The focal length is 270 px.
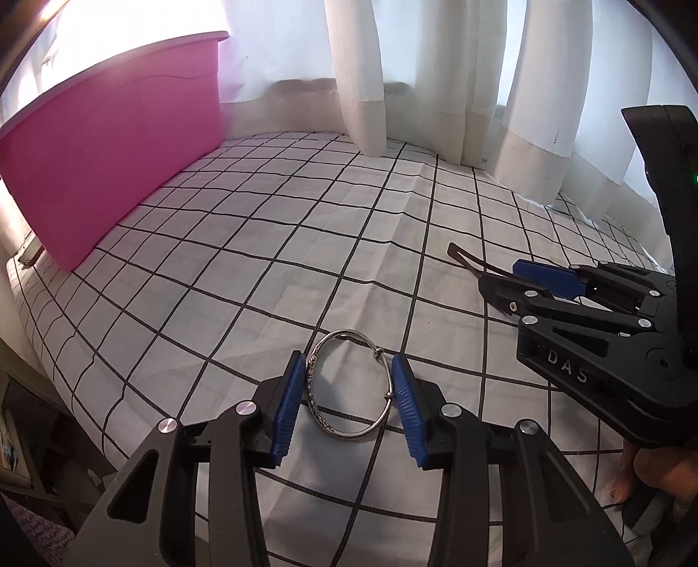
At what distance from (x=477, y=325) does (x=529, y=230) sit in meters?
0.143

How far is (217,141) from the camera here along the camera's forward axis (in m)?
0.322

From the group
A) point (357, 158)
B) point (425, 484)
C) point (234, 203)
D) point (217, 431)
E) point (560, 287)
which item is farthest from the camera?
point (357, 158)

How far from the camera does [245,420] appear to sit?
0.223 feet

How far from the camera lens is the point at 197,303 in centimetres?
15.4

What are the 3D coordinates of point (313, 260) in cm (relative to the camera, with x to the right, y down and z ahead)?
(-2.3, -2.1, 17.8)

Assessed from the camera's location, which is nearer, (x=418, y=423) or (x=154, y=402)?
(x=418, y=423)

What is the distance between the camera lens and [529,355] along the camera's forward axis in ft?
0.321

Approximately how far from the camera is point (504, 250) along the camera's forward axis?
192 mm

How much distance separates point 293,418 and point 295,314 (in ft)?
0.239

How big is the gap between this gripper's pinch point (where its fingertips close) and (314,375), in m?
0.019

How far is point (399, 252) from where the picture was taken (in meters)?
0.184

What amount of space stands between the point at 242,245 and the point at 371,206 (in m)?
0.111

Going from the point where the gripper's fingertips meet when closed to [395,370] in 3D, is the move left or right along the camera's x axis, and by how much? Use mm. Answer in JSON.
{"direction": "right", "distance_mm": 21}

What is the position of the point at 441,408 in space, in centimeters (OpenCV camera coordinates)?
(3.0, 3.7, 7.7)

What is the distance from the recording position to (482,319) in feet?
0.497

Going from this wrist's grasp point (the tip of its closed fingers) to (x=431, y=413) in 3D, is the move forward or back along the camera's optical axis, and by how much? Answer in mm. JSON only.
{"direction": "back", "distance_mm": 53}

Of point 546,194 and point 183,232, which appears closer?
point 183,232

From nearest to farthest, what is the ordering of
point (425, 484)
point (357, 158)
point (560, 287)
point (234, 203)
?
point (425, 484), point (560, 287), point (234, 203), point (357, 158)

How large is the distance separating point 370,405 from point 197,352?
3.91 inches

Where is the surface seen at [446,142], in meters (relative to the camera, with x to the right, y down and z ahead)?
(0.119, -0.181, 0.274)

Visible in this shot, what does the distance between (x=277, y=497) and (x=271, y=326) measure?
0.091 meters

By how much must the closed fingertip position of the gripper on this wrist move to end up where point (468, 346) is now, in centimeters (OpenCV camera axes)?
(6.9, -0.4, 1.0)

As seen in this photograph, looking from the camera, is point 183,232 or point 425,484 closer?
point 425,484

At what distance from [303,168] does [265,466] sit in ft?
0.904

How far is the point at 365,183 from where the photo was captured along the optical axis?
0.798ft

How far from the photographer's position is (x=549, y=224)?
22.4cm
